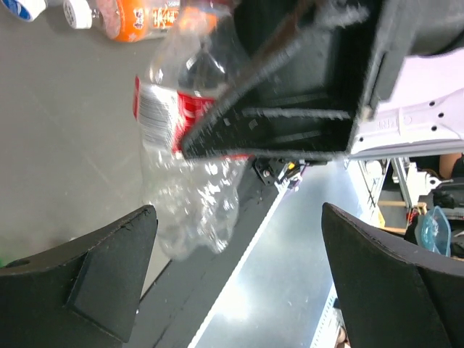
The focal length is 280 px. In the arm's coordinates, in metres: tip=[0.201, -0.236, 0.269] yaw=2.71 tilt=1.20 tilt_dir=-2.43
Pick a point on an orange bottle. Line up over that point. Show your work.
Orange bottle: pixel (126, 21)
Going straight down, the gripper lands at: (188, 211)
Offset right in the image ≈ 0.016 m, ignoring height (the point only appears left of the landing spot because of the viewpoint)
Offset up in the image ≈ 0.221 m
Image right, in the arm's axes = (cos(yaw), sin(yaw)) = (cos(2.71), sin(2.71)) = (-0.908, 0.418)
Image up, in the arm's axes = (-sin(yaw), cos(yaw)) = (-0.418, -0.908)
Move = offset right * image right + offset up * image up = 0.016 * (-0.908, 0.418) + 0.221 * (-0.418, -0.908) = (-0.107, -0.194) m
Target = tip + move = (0.201, -0.236) + (-0.107, -0.194) = (0.094, -0.430) m
Length of the move = sqrt((-0.107)^2 + (-0.194)^2) = 0.222 m
Lined up already (within 0.02 m)? 0.222 >= 0.02, so no
